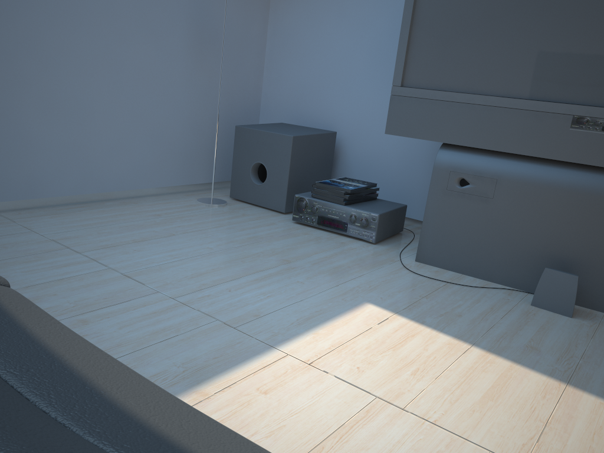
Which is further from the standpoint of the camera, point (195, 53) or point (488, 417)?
point (195, 53)

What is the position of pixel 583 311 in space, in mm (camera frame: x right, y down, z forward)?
(983, 297, 1825)

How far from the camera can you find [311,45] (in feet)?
9.92

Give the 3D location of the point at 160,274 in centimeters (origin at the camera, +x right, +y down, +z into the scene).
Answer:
(-46, 16, 171)

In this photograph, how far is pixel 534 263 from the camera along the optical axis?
1936 mm

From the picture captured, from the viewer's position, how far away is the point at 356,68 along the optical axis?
9.42 feet

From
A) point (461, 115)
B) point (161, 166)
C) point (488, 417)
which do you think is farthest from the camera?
point (161, 166)

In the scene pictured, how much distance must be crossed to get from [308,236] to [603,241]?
1151 millimetres

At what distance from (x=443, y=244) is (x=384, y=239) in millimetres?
396

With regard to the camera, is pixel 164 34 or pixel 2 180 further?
pixel 164 34

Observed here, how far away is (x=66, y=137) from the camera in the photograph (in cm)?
235

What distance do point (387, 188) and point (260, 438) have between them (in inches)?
80.7

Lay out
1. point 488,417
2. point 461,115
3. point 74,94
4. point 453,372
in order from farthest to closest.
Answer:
point 74,94, point 461,115, point 453,372, point 488,417

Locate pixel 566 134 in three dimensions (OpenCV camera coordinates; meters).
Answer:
(0.94, -0.32, 1.85)

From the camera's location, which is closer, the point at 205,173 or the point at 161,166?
the point at 161,166

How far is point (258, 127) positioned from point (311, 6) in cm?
79

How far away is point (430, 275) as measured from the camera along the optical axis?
2025 mm

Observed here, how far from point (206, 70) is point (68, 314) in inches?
74.0

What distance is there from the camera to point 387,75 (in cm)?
277

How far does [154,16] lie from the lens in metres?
2.55

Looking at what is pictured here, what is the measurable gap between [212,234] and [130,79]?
920 mm

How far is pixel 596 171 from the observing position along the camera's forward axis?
6.01 ft

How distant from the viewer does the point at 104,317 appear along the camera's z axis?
1369 mm
